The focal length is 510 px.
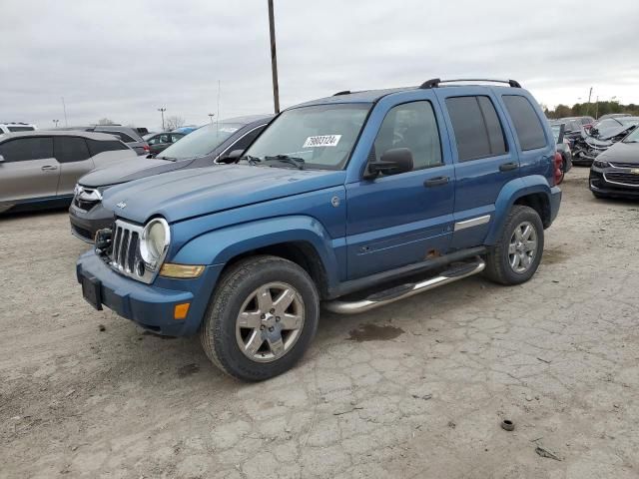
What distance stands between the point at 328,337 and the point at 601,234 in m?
5.04

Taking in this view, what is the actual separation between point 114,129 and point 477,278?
12652 mm

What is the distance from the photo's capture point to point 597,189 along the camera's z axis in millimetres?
9656

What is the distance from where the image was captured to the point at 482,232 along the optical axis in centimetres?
456

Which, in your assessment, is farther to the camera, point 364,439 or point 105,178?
point 105,178

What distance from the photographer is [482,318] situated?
4316 mm

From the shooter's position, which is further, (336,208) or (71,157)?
(71,157)

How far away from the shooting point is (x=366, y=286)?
3.85m

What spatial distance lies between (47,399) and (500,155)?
159 inches

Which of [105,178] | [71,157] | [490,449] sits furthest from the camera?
[71,157]

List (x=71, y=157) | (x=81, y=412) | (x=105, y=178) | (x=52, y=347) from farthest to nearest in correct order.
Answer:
(x=71, y=157)
(x=105, y=178)
(x=52, y=347)
(x=81, y=412)

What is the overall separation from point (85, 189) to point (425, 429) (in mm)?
5068

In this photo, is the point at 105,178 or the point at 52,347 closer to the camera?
the point at 52,347

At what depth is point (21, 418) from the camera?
3070 mm

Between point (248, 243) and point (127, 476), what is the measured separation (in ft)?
4.55

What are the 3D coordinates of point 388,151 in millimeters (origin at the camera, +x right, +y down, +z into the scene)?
(478, -609, 3549)

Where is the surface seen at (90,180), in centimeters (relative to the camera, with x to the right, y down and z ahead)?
(-280, -73, 628)

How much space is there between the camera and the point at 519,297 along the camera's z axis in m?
4.77

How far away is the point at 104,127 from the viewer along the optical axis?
53.1 feet

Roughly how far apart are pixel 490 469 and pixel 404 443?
0.44 m

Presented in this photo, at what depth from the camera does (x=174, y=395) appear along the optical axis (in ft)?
10.8

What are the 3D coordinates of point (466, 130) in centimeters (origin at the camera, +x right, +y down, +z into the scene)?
(127, -94, 443)

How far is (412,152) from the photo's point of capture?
160 inches
